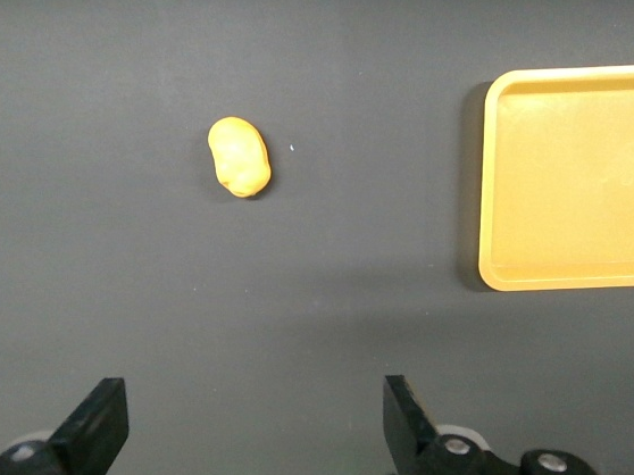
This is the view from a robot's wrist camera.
The span of the lumpy yellow-orange potato from edge to edge is 0.060 m.
The overall length of the lumpy yellow-orange potato works out to 0.091 m.
The camera's distance to the lumpy yellow-orange potato comes out to 0.494 m.
In camera coordinates, the tray has a depth of 0.548 m.
